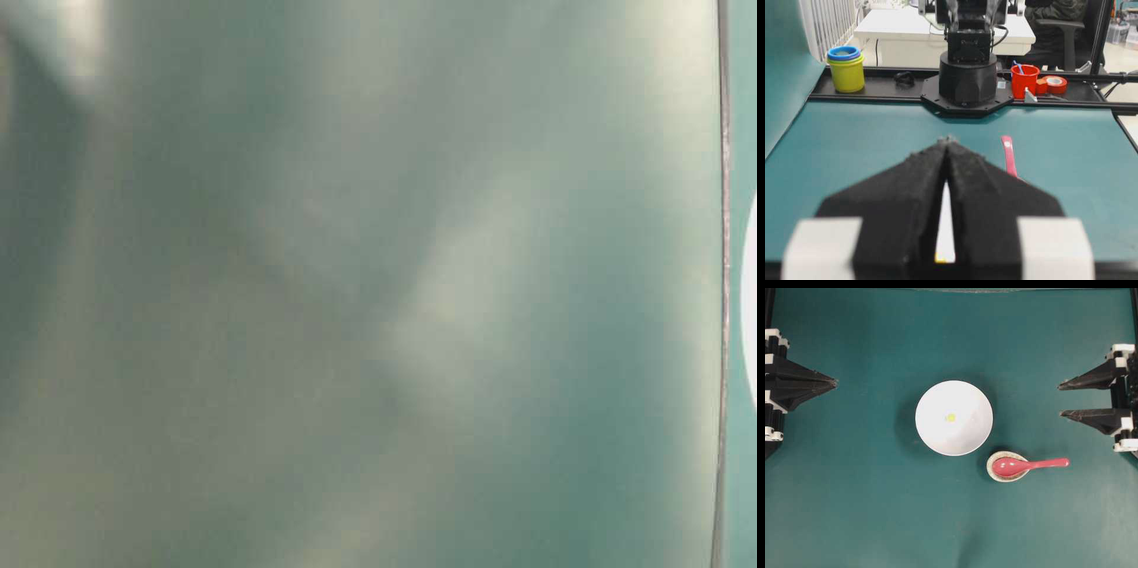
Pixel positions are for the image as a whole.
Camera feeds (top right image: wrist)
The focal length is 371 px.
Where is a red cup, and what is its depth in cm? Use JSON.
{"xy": [1024, 81], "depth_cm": 81.5}
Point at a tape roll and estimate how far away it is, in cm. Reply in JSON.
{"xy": [1055, 85], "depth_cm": 85.6}
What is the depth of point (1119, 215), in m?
0.52
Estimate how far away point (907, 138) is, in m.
0.68
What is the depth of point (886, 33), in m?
1.34
